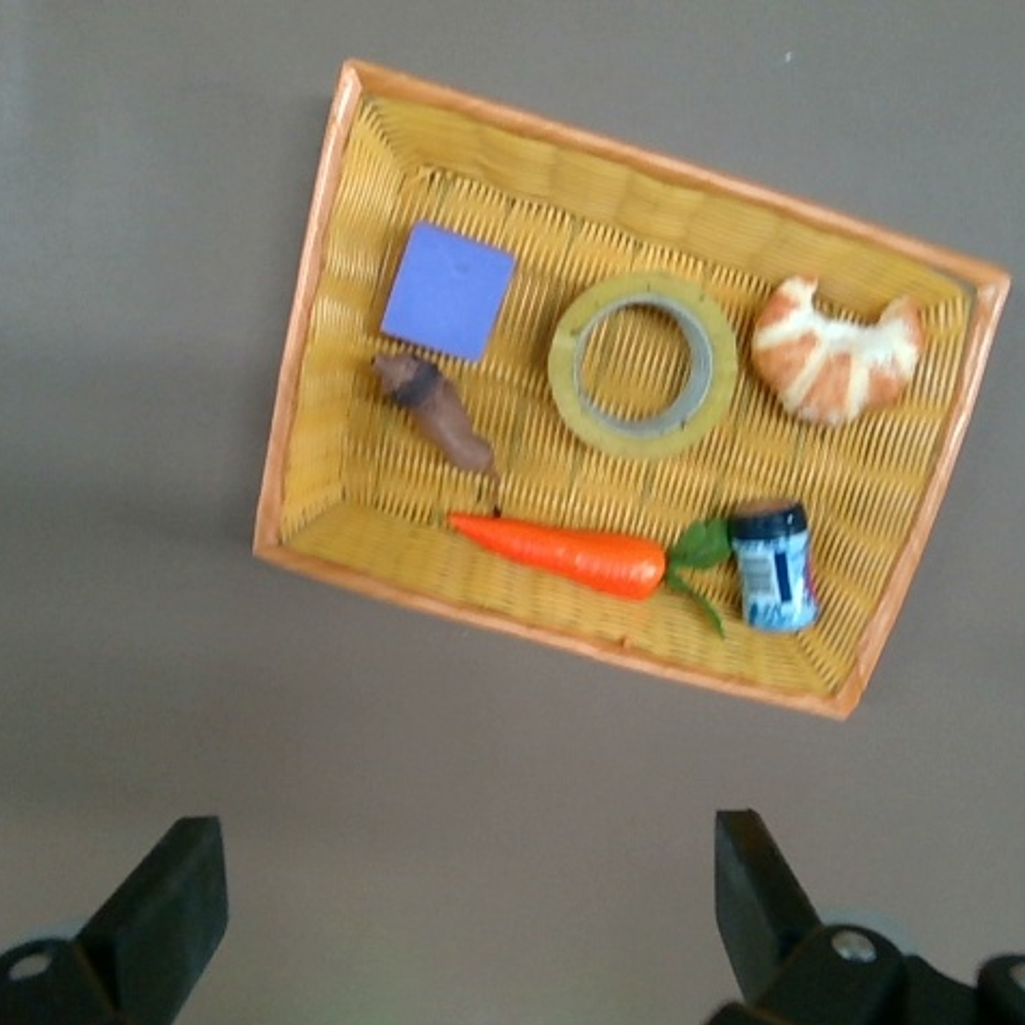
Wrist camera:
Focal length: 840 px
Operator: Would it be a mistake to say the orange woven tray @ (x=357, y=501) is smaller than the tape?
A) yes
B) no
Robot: A)
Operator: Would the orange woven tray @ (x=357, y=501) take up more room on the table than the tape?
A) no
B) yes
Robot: B)
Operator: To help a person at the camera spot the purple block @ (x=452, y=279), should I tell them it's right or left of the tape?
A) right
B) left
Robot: B)
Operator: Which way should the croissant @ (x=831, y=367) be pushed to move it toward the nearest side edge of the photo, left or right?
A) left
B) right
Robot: B)
